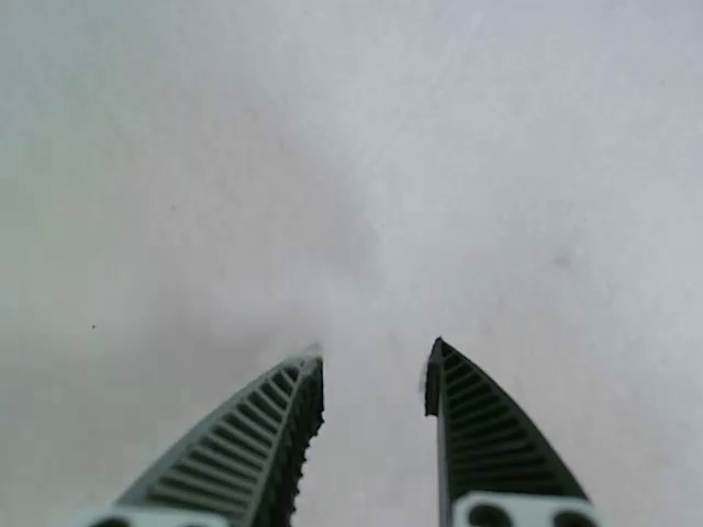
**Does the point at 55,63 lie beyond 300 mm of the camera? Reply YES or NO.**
NO

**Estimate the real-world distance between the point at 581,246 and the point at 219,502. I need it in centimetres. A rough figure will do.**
~13 cm

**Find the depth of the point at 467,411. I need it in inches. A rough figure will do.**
~4 in

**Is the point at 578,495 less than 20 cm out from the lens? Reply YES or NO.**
YES

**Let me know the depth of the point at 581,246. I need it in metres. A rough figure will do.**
~0.16 m

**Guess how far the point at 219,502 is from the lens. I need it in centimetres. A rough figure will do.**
~8 cm

